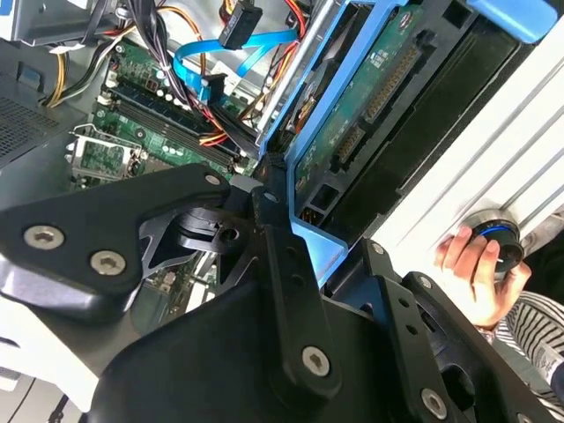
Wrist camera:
How much deeper does the round knob at (508, 253) sit in the image than pixel (298, 313)? Reply in plain English.

Close to 33.8 cm.

Using depth, how far is pixel (309, 318) from the round knob at (508, 253)? Reply in plain English.

43.1 cm or so.

which one is more distant pixel (309, 318) or pixel (458, 353)
Reply in plain English.

The farther one is pixel (458, 353).

